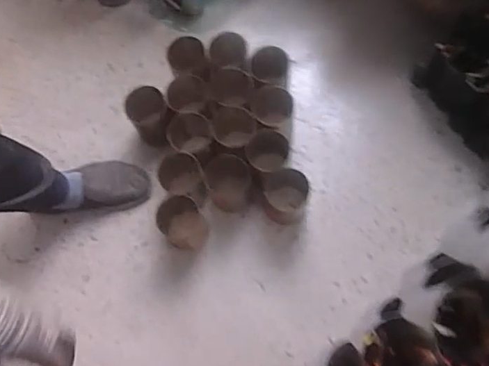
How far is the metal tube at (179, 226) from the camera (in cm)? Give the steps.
Edges: (182, 195), (182, 249)
True span ~ 11.5 cm
Span in pixels = 249 - 195 = 54 px
Focal length ~ 480 px
Distance from the camera = focal length * true span / span in pixels = 480 * 11.5 / 54 = 102.2 cm
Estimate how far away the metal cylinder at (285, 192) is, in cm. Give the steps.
Edges: (285, 167), (285, 224)
True span ~ 12.2 cm
Span in pixels = 224 - 167 = 57 px
Distance from the camera = focal length * true span / span in pixels = 480 * 12.2 / 57 = 102.7 cm
